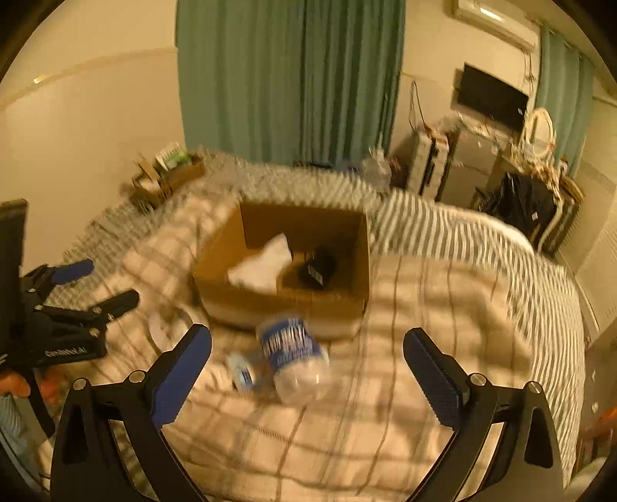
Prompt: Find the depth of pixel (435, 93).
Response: 156.4 centimetres

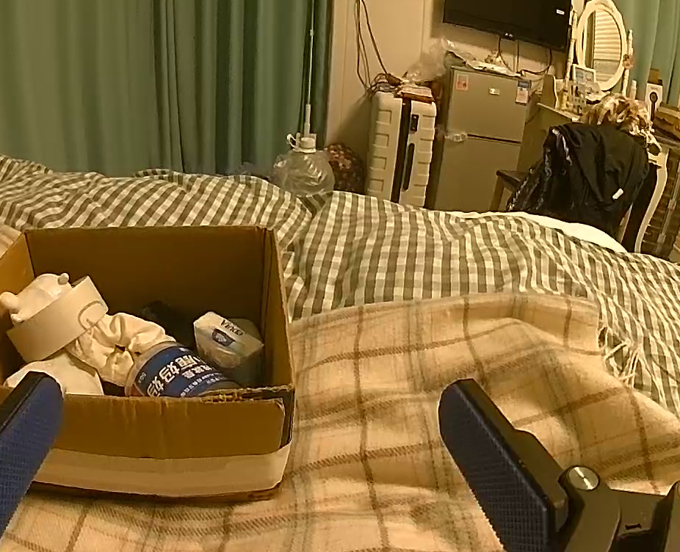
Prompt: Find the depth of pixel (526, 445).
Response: 8.1 centimetres

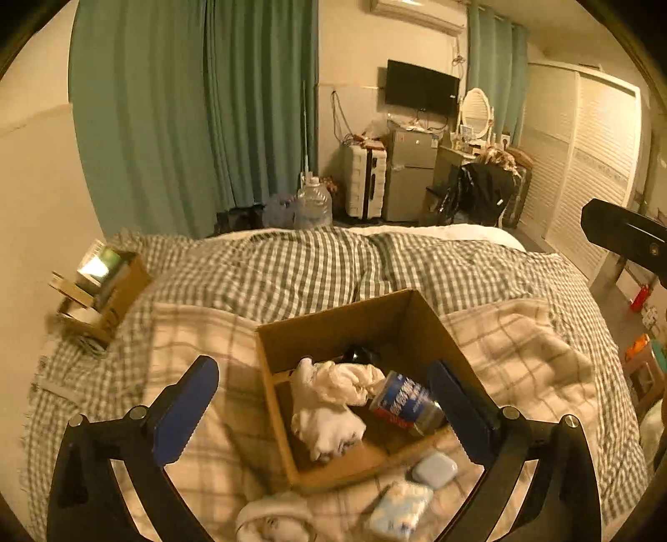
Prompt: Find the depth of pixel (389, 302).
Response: 33.7 centimetres

